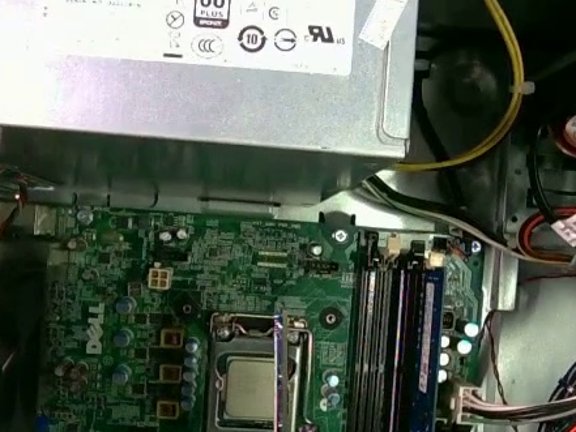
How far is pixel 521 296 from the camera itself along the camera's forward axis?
0.299 meters

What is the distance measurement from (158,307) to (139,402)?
5.1cm

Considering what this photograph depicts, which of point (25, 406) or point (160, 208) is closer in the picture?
point (25, 406)

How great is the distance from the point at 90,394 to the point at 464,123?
24.8 cm

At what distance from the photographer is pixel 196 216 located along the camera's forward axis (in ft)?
0.876

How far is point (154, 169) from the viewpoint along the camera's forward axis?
183 millimetres

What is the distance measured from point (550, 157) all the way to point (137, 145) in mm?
241

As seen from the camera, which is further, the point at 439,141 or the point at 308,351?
the point at 439,141

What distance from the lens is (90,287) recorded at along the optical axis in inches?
10.17

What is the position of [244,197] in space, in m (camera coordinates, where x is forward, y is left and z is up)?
(0.264, 0.022, 0.009)

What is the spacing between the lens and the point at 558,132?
24.3cm

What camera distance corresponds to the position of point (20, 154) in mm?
166

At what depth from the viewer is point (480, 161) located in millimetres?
296

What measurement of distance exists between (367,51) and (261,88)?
2.8 cm

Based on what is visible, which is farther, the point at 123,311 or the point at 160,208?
the point at 160,208

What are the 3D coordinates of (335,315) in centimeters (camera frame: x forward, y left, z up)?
(27.1, -2.4, -5.2)

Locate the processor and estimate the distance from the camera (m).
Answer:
[252,392], 0.257 m

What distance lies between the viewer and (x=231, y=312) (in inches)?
10.41
